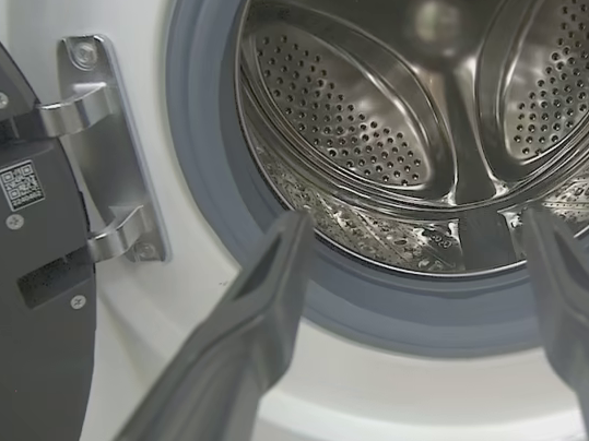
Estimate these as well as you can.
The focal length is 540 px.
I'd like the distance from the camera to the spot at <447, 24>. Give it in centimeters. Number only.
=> 62.0
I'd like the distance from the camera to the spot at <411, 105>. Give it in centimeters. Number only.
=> 68.1
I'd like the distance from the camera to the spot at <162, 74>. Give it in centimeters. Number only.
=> 32.1
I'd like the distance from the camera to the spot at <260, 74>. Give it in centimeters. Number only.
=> 70.8
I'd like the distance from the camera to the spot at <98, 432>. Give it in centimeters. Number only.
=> 45.3
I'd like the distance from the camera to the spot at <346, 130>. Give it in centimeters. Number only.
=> 72.9
